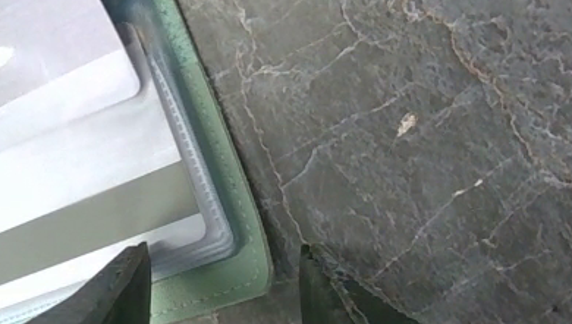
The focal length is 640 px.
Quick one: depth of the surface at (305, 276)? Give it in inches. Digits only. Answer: 5.1
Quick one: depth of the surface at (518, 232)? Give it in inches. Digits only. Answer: 5.7
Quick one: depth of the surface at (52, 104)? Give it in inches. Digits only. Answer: 5.8
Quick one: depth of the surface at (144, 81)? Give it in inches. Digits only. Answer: 5.6
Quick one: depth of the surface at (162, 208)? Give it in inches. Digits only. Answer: 5.8
